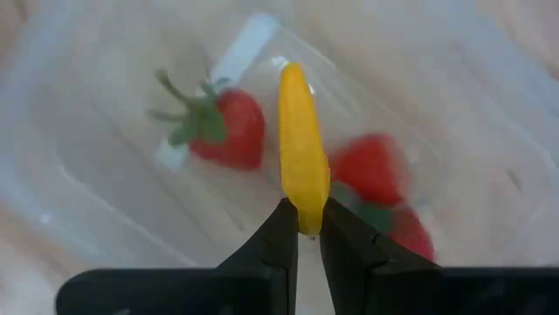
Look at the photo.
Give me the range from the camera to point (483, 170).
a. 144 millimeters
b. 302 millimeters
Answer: a. 144 millimeters
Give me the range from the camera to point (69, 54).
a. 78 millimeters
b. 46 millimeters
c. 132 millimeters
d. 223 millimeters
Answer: c. 132 millimeters
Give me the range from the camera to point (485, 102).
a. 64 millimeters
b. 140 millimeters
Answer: b. 140 millimeters
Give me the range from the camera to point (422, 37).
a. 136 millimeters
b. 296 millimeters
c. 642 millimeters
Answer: a. 136 millimeters
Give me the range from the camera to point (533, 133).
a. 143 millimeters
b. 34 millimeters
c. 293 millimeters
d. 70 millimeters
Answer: a. 143 millimeters
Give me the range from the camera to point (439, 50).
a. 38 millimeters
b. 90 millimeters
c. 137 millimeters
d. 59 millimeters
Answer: c. 137 millimeters
